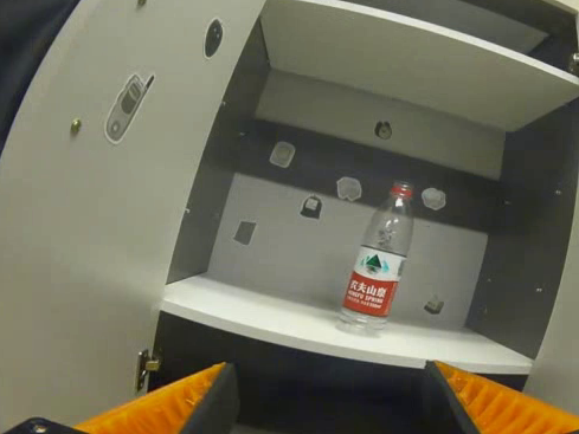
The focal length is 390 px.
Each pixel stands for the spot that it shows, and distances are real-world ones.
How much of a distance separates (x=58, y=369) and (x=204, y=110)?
0.301m

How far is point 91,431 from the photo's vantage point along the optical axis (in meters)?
0.085

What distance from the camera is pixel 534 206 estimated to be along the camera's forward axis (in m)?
0.499

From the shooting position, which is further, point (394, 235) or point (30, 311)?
point (394, 235)

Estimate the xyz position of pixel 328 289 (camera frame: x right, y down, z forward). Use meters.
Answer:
(0.068, 0.148, 0.665)

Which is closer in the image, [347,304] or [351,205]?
[347,304]

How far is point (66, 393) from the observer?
0.221 m

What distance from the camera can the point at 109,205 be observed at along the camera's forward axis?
9.74 inches

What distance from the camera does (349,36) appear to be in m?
0.478

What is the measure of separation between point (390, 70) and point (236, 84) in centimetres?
25.1

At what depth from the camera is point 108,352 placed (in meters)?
0.285

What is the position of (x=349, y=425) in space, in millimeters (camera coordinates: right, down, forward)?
(85, 387, 524)

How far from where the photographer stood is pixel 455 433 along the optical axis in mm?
95

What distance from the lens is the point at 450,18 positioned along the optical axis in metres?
0.539

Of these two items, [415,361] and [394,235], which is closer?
[415,361]

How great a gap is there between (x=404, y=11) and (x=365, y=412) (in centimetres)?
81.5

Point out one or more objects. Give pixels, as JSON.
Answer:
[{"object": "clear water bottle", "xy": [377, 261]}]

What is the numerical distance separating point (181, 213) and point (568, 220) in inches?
18.67
